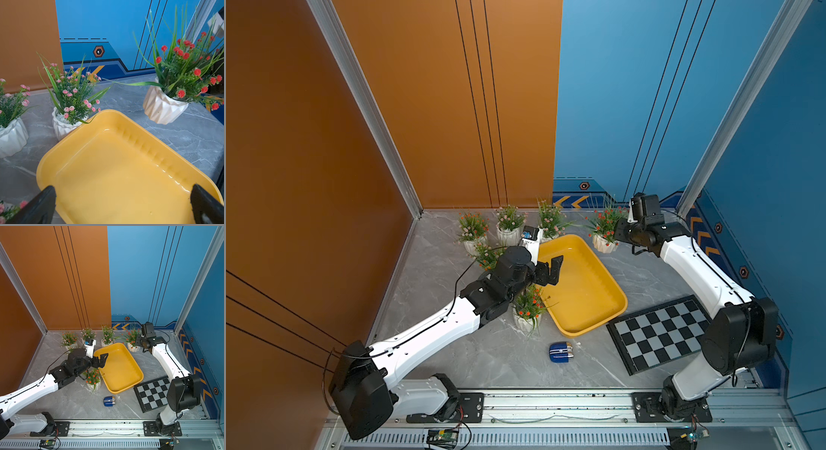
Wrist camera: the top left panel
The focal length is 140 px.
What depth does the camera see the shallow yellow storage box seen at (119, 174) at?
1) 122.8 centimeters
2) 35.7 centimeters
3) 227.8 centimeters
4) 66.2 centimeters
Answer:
2)
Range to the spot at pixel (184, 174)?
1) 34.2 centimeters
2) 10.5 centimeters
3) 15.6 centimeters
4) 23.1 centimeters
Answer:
1)
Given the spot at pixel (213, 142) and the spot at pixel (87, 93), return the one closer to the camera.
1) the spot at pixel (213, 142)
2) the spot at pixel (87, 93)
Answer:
2)
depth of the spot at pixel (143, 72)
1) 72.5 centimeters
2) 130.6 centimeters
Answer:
1)
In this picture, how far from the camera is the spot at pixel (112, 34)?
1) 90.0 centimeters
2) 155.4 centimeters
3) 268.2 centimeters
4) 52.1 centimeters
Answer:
4)
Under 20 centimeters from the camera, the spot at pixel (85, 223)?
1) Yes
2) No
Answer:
2)
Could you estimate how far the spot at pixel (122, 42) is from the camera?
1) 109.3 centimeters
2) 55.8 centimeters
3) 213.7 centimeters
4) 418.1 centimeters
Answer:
2)
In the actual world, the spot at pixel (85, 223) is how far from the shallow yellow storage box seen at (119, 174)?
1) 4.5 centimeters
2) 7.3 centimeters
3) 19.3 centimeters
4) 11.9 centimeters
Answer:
4)
